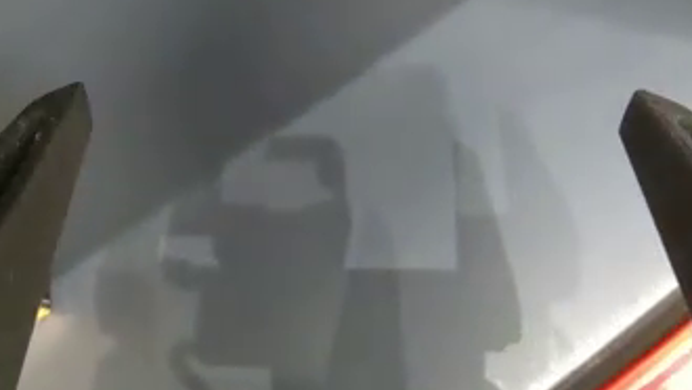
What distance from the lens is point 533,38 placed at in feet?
0.780

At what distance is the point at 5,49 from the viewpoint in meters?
0.247

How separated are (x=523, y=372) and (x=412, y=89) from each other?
9.6cm

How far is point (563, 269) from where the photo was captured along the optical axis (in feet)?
0.703

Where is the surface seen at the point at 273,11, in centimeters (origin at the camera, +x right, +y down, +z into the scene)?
(-2.5, -6.7, 24.6)

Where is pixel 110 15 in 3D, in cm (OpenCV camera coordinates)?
(-8.7, -6.7, 24.9)

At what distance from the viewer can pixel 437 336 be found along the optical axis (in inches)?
8.28

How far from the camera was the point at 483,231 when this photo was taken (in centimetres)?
21.9

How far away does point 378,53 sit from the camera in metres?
0.239

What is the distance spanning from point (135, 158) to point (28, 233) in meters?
0.140

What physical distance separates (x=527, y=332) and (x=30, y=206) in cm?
15.5

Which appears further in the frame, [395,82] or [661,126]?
[395,82]

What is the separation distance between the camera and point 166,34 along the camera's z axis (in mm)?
246

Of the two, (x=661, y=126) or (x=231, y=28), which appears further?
(x=231, y=28)

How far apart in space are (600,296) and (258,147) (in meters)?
0.115

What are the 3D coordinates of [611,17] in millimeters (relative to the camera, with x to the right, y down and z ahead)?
(92, -62, 239)

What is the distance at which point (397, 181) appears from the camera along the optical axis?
22.5 cm

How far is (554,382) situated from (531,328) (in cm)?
1.6

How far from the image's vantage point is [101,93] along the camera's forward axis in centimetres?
24.0

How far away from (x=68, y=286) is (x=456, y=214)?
4.95 inches
